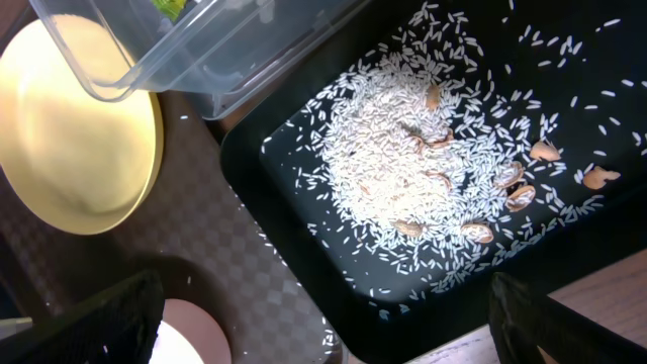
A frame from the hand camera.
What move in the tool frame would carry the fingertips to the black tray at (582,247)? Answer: right 15.0cm, down 4.1cm, forward 8.3cm
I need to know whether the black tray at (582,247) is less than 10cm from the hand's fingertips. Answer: no
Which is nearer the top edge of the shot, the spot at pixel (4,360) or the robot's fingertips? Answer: the robot's fingertips
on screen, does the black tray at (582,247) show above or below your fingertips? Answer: above
